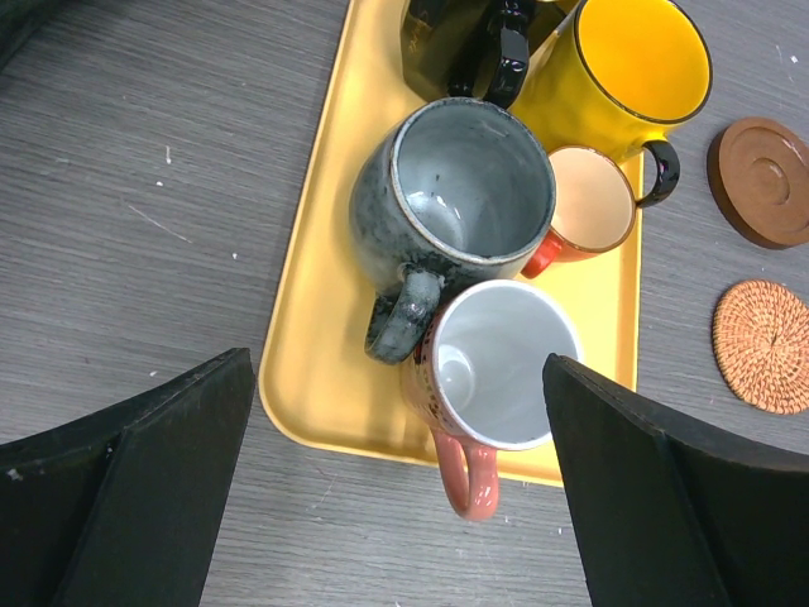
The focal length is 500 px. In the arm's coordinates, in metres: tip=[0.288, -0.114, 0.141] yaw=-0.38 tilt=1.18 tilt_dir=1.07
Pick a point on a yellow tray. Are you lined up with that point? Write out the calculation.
Yellow tray: pixel (333, 398)
Where the gripper would land if lowered straight down: (328, 397)
Error right in the picture ≈ 0.003 m
Error up in the picture ≈ -0.001 m
Picture right, in the arm's axes = (cos(yaw), sin(yaw)) = (cos(-0.38), sin(-0.38)) = (0.929, -0.371)
Picture up, in the arm's axes = (-sin(yaw), cos(yaw)) = (0.371, 0.929)
Move = error right × picture right + error up × picture up = 0.003 × (0.929, -0.371) + (-0.001) × (0.371, 0.929) = (0.002, -0.002) m
Target = tip + move = (0.288, -0.114) + (0.002, -0.002) = (0.290, -0.116) m
Length of the move = √(0.002² + (-0.002)²) = 0.003 m
Lined up (within 0.02 m)? 0.003 < 0.02, so yes
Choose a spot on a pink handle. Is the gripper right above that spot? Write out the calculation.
Pink handle: pixel (473, 493)
Where the gripper would land if lowered straight down: (328, 397)
Error right in the picture ≈ 0.051 m
Error up in the picture ≈ -0.043 m
Picture right, in the arm's axes = (cos(yaw), sin(yaw)) = (cos(-0.38), sin(-0.38)) = (0.929, -0.371)
Picture up, in the arm's axes = (-sin(yaw), cos(yaw)) = (0.371, 0.929)
Move = error right × picture right + error up × picture up = 0.051 × (0.929, -0.371) + (-0.043) × (0.371, 0.929) = (0.031, -0.059) m
Target = tip + move = (0.288, -0.114) + (0.031, -0.059) = (0.319, -0.173) m
Length of the move = √(0.031² + (-0.059)²) = 0.067 m
Lined up (within 0.02 m)? 0.067 ≥ 0.02, so no
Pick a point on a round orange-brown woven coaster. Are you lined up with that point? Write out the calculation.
Round orange-brown woven coaster: pixel (760, 316)
Where the gripper would land if lowered straight down: (328, 397)
Error right in the picture ≈ 0.308 m
Error up in the picture ≈ 0.068 m
Picture right, in the arm's axes = (cos(yaw), sin(yaw)) = (cos(-0.38), sin(-0.38)) = (0.929, -0.371)
Picture up, in the arm's axes = (-sin(yaw), cos(yaw)) = (0.371, 0.929)
Move = error right × picture right + error up × picture up = 0.308 × (0.929, -0.371) + 0.068 × (0.371, 0.929) = (0.311, -0.051) m
Target = tip + move = (0.288, -0.114) + (0.311, -0.051) = (0.599, -0.165) m
Length of the move = √(0.311² + (-0.051)²) = 0.315 m
Lined up (within 0.02 m)? 0.315 ≥ 0.02, so no
